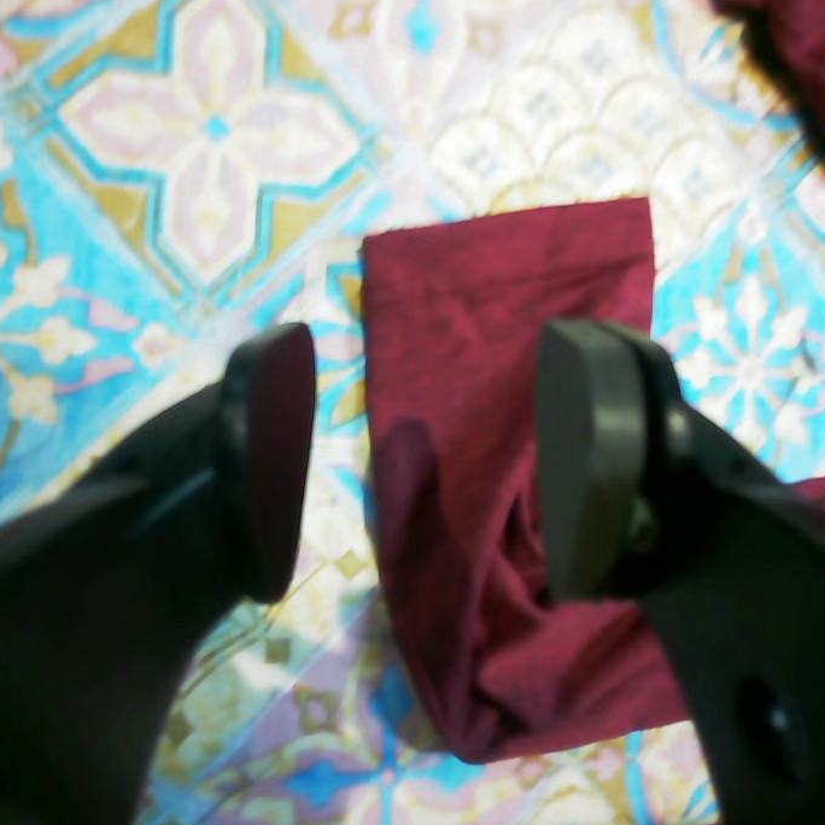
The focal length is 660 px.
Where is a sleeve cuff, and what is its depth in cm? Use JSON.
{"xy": [512, 252], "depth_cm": 21.5}
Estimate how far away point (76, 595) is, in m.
0.067
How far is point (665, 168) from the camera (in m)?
0.229
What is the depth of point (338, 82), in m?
0.207
